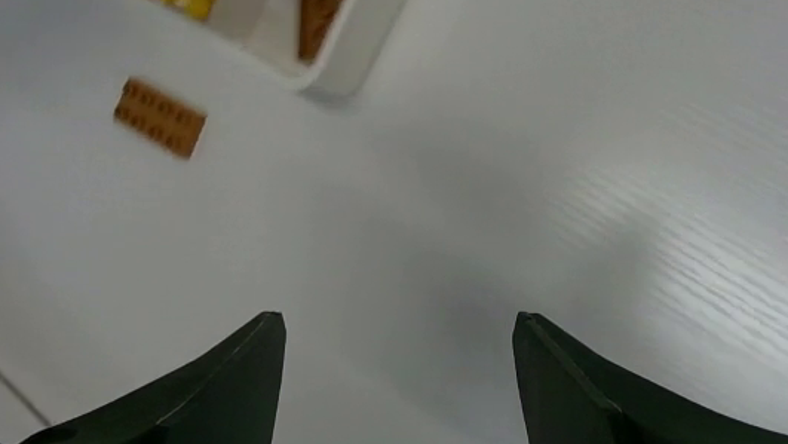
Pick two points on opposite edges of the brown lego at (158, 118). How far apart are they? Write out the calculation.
Physical size ≈ 3.0 cm
Edges: (148, 137), (170, 97)
Size in pixels = sqrt((170 - 148)^2 + (137 - 97)^2) = 46 px
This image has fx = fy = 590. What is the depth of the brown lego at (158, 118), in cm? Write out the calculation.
Distance = focal length * physical size / size in pixels = 590 * 3.0 / 46 = 38.5 cm
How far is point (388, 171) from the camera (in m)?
0.328
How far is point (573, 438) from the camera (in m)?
0.100
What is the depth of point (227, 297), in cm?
36.3
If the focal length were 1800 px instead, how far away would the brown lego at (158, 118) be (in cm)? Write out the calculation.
Distance = focal length * physical size / size in pixels = 1800 * 3.0 / 46 = 117.4 cm
